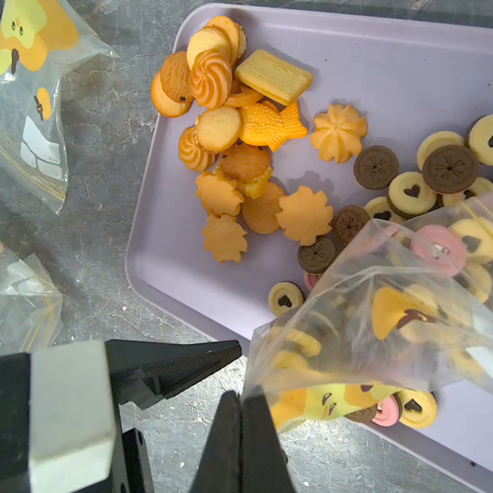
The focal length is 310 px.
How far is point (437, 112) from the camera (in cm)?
22.0
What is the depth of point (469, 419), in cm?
22.0
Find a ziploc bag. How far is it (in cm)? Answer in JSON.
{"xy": [45, 40], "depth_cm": 29.7}
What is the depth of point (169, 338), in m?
0.324
